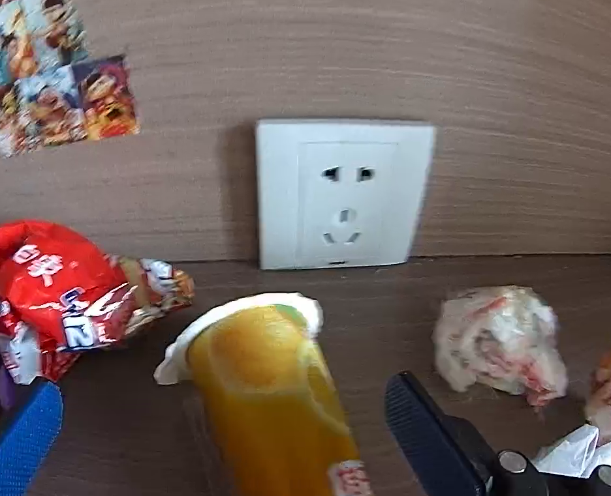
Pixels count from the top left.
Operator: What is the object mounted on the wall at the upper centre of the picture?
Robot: A white electrical socket.
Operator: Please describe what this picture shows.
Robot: The picture shows a dark wooden surface holding an orange-patterned cup, a red wrapper and crumpled plastic, with a white socket and colourful stickers on the wall behind and gripper fingers at the lower edge.
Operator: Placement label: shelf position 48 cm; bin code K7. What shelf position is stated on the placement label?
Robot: 48 cm.
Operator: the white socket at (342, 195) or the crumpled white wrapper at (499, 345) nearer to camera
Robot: The crumpled white wrapper
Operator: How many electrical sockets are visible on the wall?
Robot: There is one electrical socket on the wall.
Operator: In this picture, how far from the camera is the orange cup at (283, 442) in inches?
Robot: 4.1 inches
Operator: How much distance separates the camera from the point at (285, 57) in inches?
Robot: 6.4 inches
